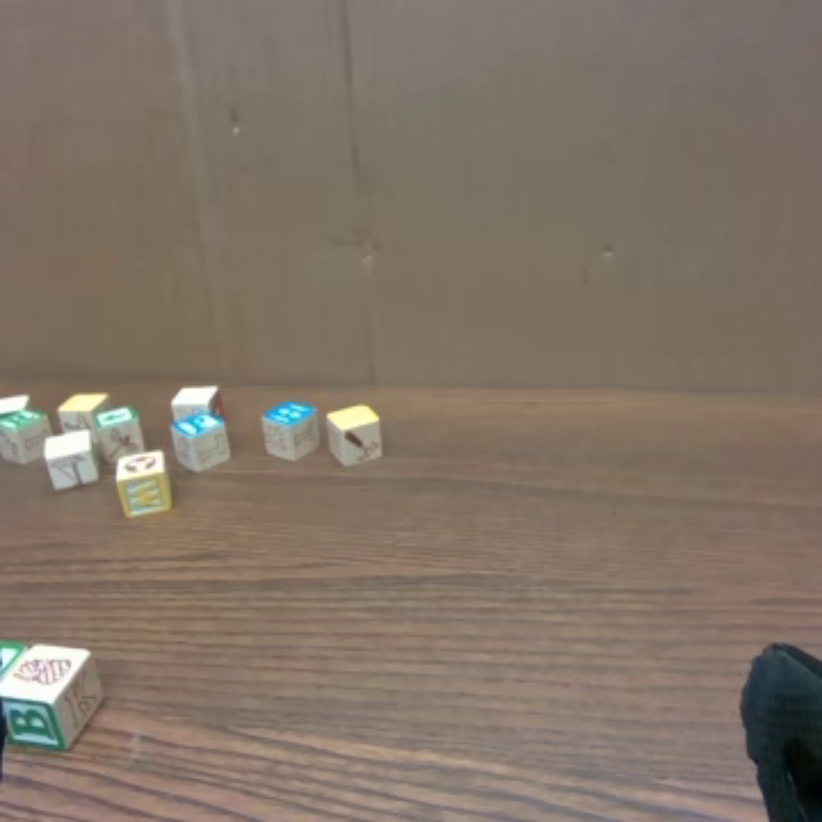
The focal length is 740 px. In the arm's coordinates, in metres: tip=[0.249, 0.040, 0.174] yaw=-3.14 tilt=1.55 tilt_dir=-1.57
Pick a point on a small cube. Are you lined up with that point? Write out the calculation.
Small cube: at (49, 688)
Where the gripper would land if lowered vertically: below the image
Gap right in the image ≈ -0.158 m
Gap up in the image ≈ 0.158 m
Image right, in the arm's axes = (cos(yaw), sin(yaw)) = (cos(-3.14), sin(-3.14)) = (-1.000, -0.002)
Image up, in the arm's axes = (-sin(yaw), cos(yaw)) = (0.002, -1.000)
Move = gap right × image right + gap up × image up = -0.158 × (-1.000, -0.002) + 0.158 × (0.002, -1.000) = (0.158, -0.158) m
Target = tip + move = (0.249, 0.040) + (0.158, -0.158) = (0.407, -0.118) m
Distance to move = √(0.158² + (-0.158)²) = 0.223 m
Lined up (within 0.02 m)? 0.223 ≥ 0.02, so no
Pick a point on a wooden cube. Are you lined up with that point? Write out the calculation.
Wooden cube: at (147, 498)
Where the gripper would land if lowered vertically: below the image
Gap right in the image ≈ -0.175 m
Gap up in the image ≈ 0.339 m
Image right, in the arm's axes = (cos(yaw), sin(yaw)) = (cos(-3.14), sin(-3.14)) = (-1.000, -0.002)
Image up, in the arm's axes = (-sin(yaw), cos(yaw)) = (0.002, -1.000)
Move = gap right × image right + gap up × image up = -0.175 × (-1.000, -0.002) + 0.339 × (0.002, -1.000) = (0.176, -0.339) m
Target = tip + move = (0.249, 0.040) + (0.176, -0.339) = (0.425, -0.299) m
Distance to move = √(0.176² + (-0.339)²) = 0.382 m
Lined up (within 0.02 m)? 0.382 ≥ 0.02, so no
